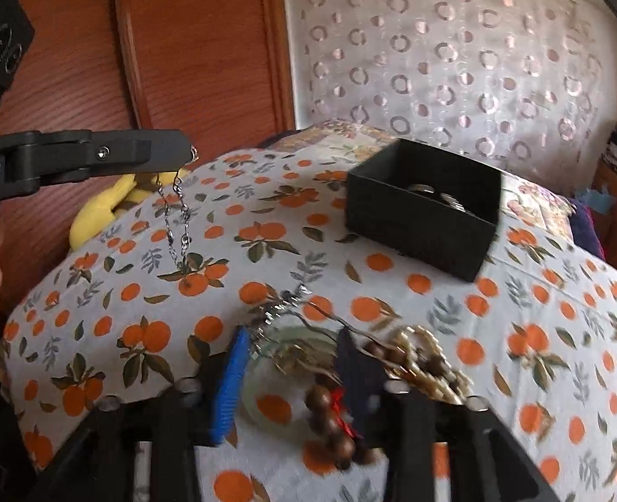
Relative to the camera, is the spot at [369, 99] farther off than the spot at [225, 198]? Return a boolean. True
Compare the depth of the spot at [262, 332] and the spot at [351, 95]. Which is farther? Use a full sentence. Looking at the spot at [262, 332] and the spot at [351, 95], the one further back is the spot at [351, 95].
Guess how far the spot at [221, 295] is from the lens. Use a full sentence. From the look of it, the spot at [221, 295] is 7.7 in from the camera.
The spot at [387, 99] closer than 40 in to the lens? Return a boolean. False
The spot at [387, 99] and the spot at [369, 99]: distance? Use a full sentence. The 3D distance between the spot at [387, 99] and the spot at [369, 99] comes to 5.7 in.
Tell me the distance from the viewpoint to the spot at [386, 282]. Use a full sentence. Relative to the camera, the spot at [386, 282] sits at a depth of 7.8 in.
